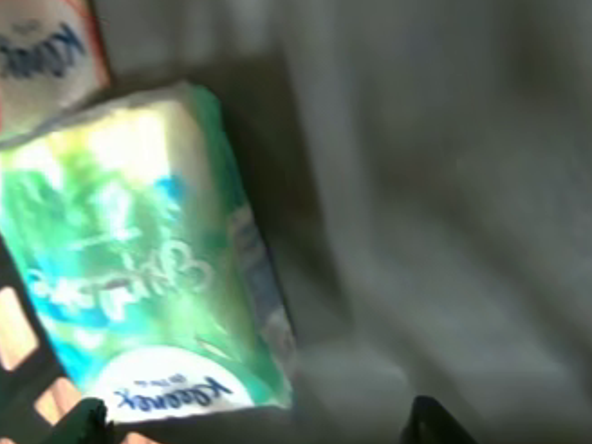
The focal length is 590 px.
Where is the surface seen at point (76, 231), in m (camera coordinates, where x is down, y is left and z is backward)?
(0.002, 0.046, -0.118)

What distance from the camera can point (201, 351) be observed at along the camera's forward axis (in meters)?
0.125

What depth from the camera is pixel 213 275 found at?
0.119 metres

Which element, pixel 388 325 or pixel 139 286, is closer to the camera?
pixel 139 286

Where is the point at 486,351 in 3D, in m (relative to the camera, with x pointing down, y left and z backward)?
(0.030, -0.043, -0.141)

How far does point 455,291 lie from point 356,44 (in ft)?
0.193

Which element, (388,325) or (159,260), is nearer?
(159,260)

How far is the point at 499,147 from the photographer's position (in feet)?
0.401

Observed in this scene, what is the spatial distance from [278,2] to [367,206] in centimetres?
4.7

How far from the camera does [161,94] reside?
0.117 meters

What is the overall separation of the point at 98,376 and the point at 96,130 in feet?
0.188

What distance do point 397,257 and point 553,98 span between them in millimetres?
45

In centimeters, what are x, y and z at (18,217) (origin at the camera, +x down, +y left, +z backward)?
(-0.1, 5.9, -11.9)

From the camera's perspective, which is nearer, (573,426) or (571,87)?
(571,87)

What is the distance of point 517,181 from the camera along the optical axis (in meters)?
0.124

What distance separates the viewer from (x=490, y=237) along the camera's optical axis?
130 mm

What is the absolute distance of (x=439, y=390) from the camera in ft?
0.485

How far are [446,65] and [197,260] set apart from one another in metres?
0.062

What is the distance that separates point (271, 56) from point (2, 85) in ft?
0.178

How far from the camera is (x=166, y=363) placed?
0.127 m

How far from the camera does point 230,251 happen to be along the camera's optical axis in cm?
12.1
